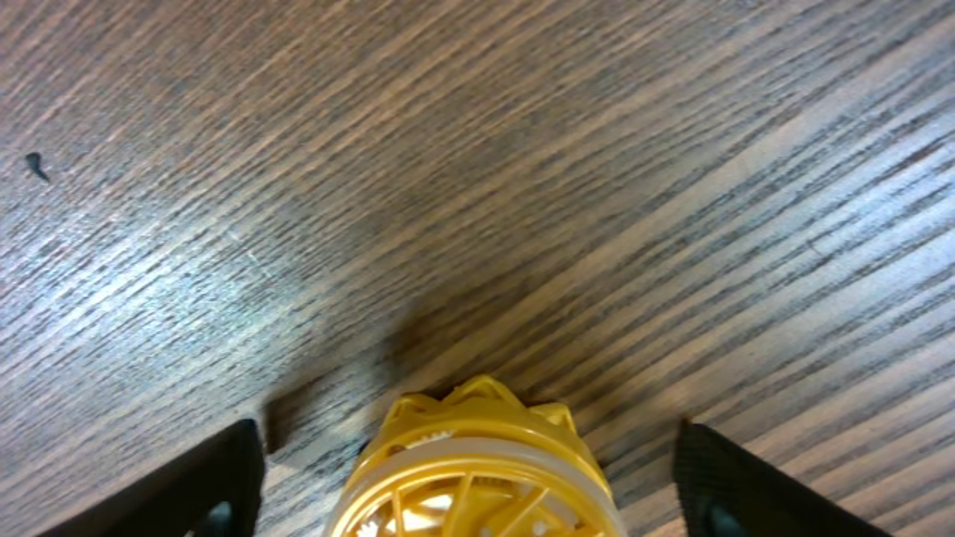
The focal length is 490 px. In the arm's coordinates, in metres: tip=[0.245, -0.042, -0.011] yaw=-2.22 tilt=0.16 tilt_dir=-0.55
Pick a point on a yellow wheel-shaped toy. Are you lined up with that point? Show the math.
Yellow wheel-shaped toy: pixel (469, 475)
Spot straight below the gripper: (472, 444)
Offset right in the image ≈ 0.001 m
Offset up in the image ≈ 0.009 m, after correcting for the viewing angle (in raw pixels, the point is below the landing spot)
Image right, in the arm's axes = (cos(yaw), sin(yaw)) = (cos(-2.22), sin(-2.22)) = (-0.605, -0.797)
Image up, in the arm's axes = (-sin(yaw), cos(yaw)) = (0.797, -0.605)
Move = offset right × image right + offset up × image up = 0.001 × (-0.605, -0.797) + 0.009 × (0.797, -0.605) = (0.007, -0.006) m
Target = tip + move = (0.245, -0.042) + (0.007, -0.006) = (0.252, -0.048) m
Length of the move = √(0.007² + (-0.006)²) = 0.009 m
Lined up (within 0.02 m)? 0.009 < 0.02, so yes
